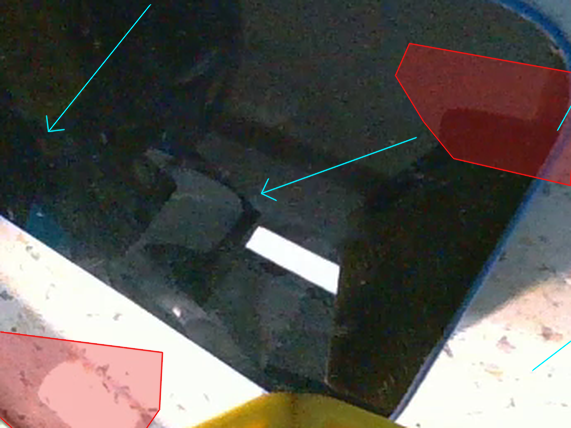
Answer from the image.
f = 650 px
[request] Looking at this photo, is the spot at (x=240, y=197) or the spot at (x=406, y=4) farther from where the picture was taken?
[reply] spot at (x=240, y=197)
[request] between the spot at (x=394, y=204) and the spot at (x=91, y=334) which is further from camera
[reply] spot at (x=91, y=334)
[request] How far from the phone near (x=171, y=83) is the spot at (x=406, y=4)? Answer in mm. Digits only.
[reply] 41
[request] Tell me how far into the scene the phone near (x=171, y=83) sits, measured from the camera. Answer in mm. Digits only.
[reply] 107
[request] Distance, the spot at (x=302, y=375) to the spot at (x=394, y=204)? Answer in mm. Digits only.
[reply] 39
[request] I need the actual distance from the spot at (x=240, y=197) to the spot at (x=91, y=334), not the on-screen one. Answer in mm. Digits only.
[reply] 54
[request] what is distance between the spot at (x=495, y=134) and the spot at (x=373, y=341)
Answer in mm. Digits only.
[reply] 41
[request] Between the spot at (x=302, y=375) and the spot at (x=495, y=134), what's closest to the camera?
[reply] spot at (x=495, y=134)
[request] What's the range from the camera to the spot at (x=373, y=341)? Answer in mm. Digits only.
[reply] 110
